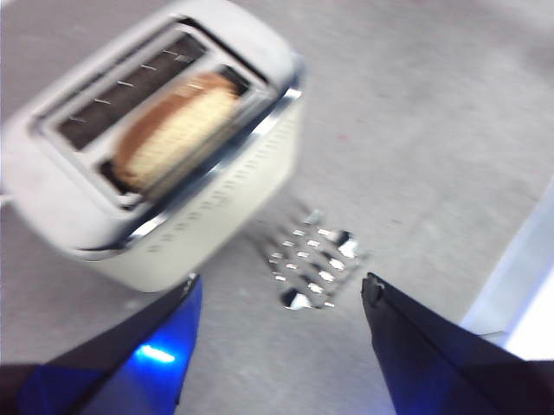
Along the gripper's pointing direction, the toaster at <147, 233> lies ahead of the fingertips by 152 millimetres.
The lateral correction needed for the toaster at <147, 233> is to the left.
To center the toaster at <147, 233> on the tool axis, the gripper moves 101 millimetres to the left and 48 millimetres down.
